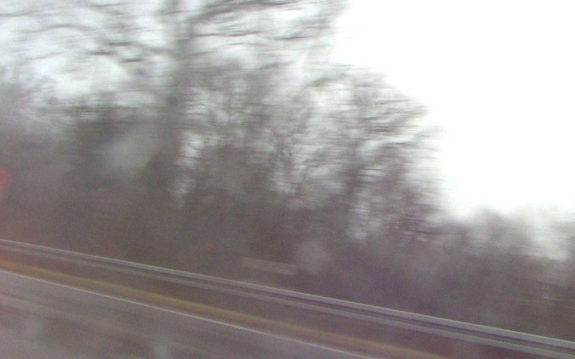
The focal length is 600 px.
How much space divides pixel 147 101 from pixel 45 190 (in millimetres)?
7184

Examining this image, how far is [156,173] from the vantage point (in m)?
35.7

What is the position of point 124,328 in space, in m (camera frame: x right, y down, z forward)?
(-2.63, 2.36, 10.12)

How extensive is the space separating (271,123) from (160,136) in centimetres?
744

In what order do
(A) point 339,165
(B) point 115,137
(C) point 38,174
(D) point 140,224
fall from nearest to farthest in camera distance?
(C) point 38,174, (B) point 115,137, (D) point 140,224, (A) point 339,165

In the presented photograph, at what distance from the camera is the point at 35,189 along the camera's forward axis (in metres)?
34.5

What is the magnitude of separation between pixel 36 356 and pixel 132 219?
29231 mm

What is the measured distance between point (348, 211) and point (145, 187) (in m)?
18.3

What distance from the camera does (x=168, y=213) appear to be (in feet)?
119

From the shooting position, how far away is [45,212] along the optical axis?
47.3 m

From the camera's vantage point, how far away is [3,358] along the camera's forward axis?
6.99m

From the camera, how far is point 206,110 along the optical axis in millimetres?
38720

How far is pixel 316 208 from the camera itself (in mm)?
42504

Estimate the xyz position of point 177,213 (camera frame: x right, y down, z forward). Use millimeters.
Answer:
(-6282, 1970, 36447)

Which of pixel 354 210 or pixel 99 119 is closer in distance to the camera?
pixel 99 119

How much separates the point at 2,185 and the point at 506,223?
4075 centimetres

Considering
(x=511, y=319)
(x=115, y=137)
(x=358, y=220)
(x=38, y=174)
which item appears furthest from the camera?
(x=358, y=220)

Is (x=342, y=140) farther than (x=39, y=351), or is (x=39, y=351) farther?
(x=342, y=140)

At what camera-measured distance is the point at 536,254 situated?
5675 centimetres

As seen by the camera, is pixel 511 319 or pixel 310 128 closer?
pixel 511 319

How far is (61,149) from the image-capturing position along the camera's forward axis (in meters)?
31.0

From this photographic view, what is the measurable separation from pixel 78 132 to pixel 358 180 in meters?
25.3

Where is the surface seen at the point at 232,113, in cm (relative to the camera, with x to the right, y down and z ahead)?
(-255, -303, 3122)
